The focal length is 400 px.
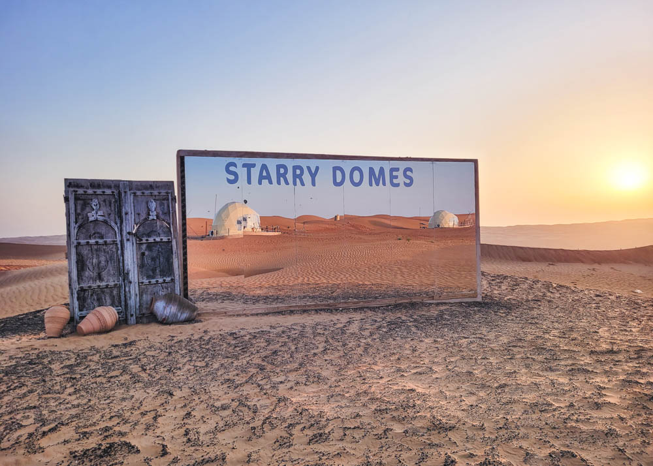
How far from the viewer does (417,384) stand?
445 cm

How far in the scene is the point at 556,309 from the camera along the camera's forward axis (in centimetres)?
950

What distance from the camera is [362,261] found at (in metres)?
9.14

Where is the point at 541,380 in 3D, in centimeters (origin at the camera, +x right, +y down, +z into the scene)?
(246, 169, 464)

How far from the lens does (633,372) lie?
16.1 ft

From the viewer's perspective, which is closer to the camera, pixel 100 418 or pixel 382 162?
pixel 100 418

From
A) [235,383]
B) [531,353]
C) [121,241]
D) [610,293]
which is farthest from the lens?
[610,293]

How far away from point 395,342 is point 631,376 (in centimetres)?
292

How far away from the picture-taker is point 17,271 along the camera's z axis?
18797 mm

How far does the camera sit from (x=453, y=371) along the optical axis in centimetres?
489

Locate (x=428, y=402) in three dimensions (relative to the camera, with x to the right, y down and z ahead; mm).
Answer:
(996, 1662, 3965)

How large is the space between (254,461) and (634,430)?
320 centimetres

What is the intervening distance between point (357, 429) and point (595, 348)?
4.60 metres

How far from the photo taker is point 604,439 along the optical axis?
130 inches

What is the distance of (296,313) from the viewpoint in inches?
328

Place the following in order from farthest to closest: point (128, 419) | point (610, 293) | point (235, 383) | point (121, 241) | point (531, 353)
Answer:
1. point (610, 293)
2. point (121, 241)
3. point (531, 353)
4. point (235, 383)
5. point (128, 419)

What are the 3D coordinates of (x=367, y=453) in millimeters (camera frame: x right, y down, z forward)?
(312, 1657, 3039)

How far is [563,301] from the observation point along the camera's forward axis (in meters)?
10.5

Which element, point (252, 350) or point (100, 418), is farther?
point (252, 350)

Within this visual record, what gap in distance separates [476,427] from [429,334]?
3302mm

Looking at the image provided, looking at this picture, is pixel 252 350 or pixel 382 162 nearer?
pixel 252 350

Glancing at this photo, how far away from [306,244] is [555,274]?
560 inches

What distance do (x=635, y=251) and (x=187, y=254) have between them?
2712cm
